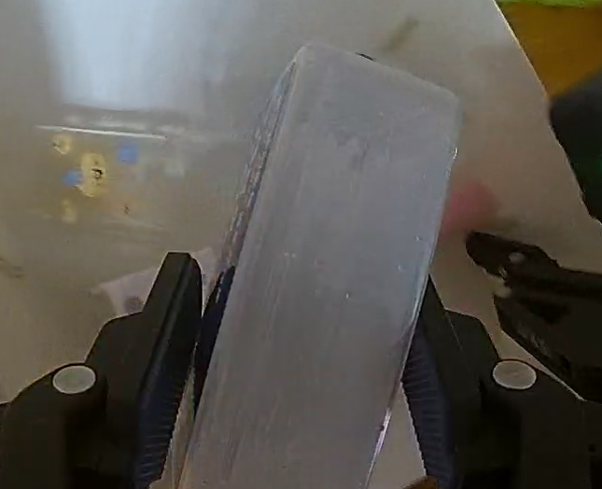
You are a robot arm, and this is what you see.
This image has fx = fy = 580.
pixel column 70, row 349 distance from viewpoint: 9.4 in
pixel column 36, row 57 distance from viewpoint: 10.2 in
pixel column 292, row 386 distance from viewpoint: 3.7 in
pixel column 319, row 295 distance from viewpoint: 3.7 in
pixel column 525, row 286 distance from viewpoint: 8.9 in
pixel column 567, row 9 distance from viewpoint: 15.1 in
